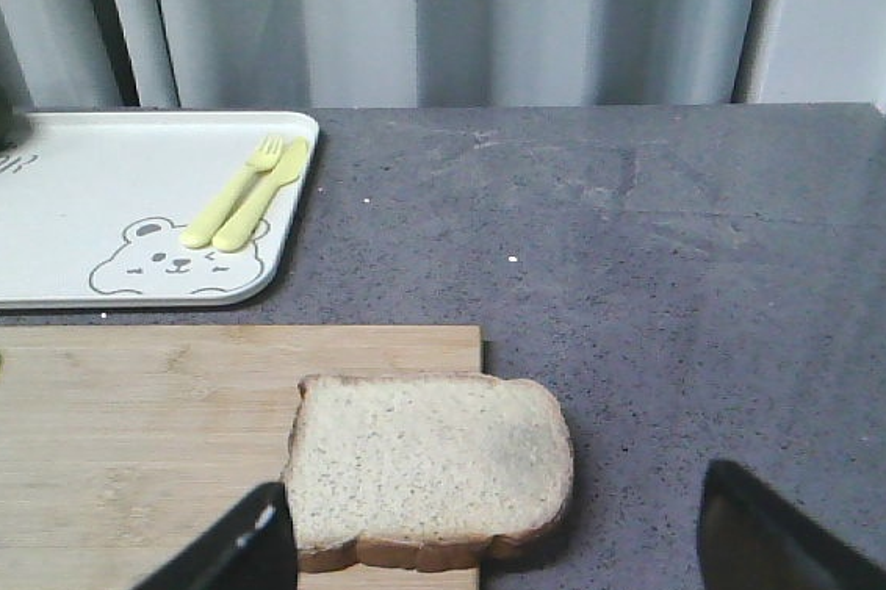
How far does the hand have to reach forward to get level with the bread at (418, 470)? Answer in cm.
21.6
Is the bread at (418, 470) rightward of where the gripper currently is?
No
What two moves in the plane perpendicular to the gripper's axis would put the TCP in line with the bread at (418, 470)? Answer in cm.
left: 3.7, then down: 12.3
